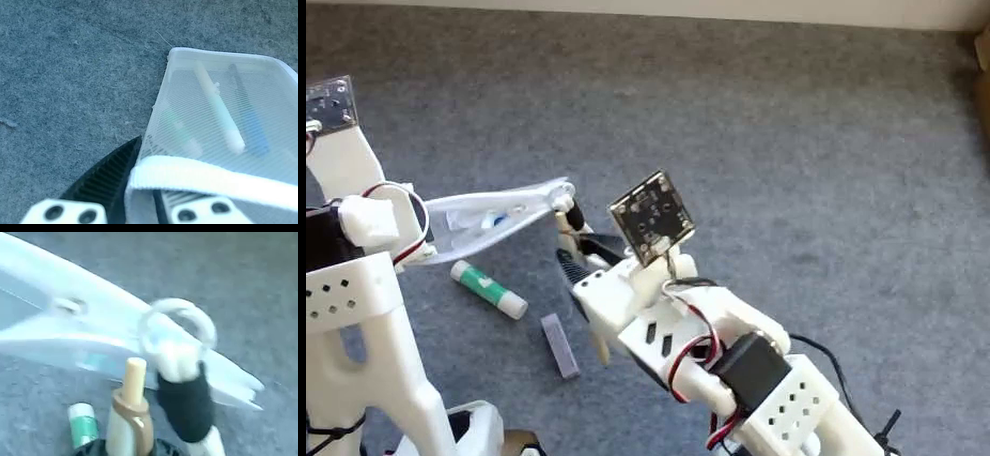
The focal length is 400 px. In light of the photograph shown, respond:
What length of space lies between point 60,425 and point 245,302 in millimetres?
208

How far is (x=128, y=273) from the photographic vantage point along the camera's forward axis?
442mm

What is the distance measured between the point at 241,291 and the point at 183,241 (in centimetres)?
10.8

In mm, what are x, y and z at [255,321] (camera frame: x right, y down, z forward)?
(98, -21, 373)

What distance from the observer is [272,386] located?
32.3 cm

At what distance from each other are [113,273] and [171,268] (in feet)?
0.211

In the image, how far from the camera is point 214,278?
420 mm

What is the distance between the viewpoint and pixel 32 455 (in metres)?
0.305

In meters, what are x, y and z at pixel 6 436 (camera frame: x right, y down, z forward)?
(-0.115, 0.075, 0.319)

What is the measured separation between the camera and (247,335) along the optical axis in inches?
14.30

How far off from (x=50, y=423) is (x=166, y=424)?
0.095m

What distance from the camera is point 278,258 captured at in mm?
429

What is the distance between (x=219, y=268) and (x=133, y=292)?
0.311 feet

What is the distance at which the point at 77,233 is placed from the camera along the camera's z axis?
50.6cm

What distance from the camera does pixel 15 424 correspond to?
0.326 metres

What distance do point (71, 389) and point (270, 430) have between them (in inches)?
6.57

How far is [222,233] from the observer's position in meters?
0.471

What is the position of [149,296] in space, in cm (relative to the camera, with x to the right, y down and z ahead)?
(0.0, -4.8, 41.3)

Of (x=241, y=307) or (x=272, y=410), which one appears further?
(x=241, y=307)
